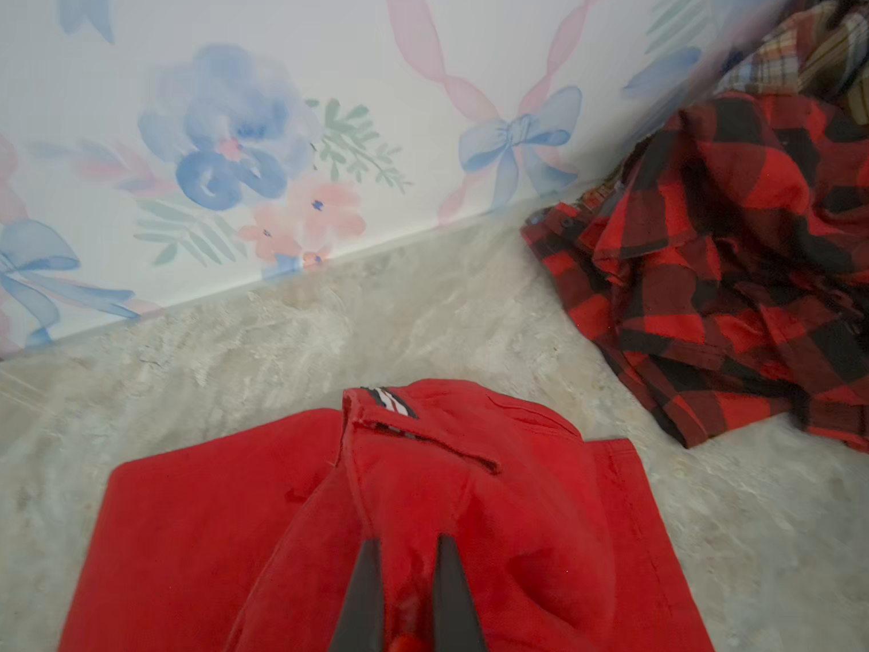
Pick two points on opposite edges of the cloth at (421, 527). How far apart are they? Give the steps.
Actual size ≈ 42.5 cm
Edge pixels: (96, 527), (662, 527)
Size in pixels = 662 − 96 = 566 px
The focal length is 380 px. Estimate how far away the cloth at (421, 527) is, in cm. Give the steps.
Depth = focal length × actual size ÷ size in pixels = 380 × 42.5 ÷ 566 = 28.5 cm
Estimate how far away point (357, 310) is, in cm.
41.9
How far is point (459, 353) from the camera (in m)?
0.375
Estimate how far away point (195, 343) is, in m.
0.424
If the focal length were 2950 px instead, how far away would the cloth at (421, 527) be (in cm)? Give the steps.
Depth = focal length × actual size ÷ size in pixels = 2950 × 42.5 ÷ 566 = 221.5 cm
